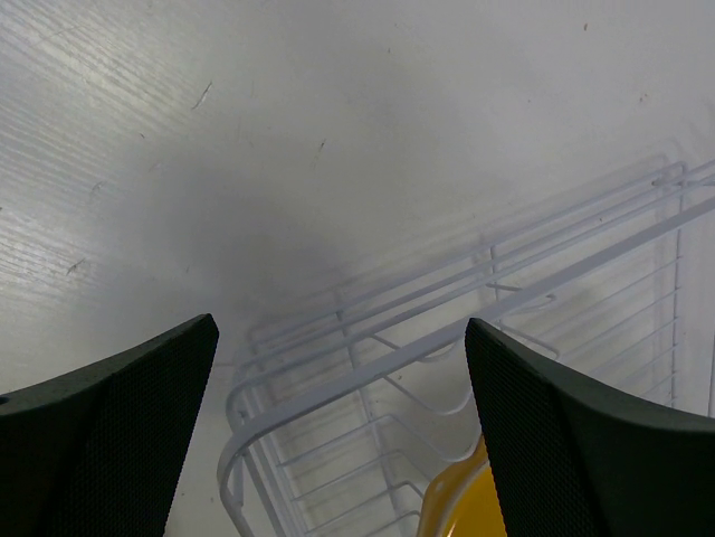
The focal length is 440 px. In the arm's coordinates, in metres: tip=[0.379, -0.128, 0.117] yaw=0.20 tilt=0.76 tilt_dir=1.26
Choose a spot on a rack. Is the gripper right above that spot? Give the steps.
Rack: pixel (351, 407)
Going straight down, the gripper lands at: (266, 262)
Error right in the image ≈ 0.053 m
Error up in the image ≈ -0.104 m
Image right, in the arm's axes = (cos(yaw), sin(yaw)) = (cos(0.20), sin(0.20)) = (0.980, 0.199)
Image up, in the arm's axes = (-sin(yaw), cos(yaw)) = (-0.199, 0.980)
Move = error right * image right + error up * image up = 0.053 * (0.980, 0.199) + (-0.104) * (-0.199, 0.980) = (0.073, -0.091) m
Target = tip + move = (0.379, -0.128) + (0.073, -0.091) = (0.452, -0.219) m
Distance to move = sqrt(0.073^2 + (-0.091)^2) = 0.117 m
Lined up (within 0.02 m)? 0.117 >= 0.02, so no
